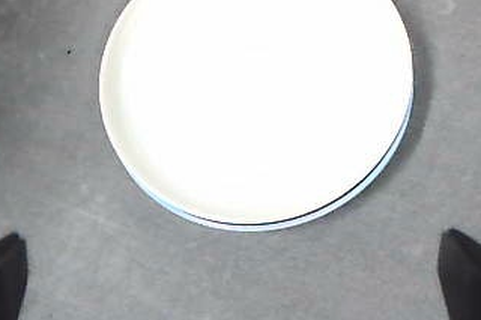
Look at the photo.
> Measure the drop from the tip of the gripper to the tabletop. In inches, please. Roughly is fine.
11 in
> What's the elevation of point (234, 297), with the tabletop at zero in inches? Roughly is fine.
0 in
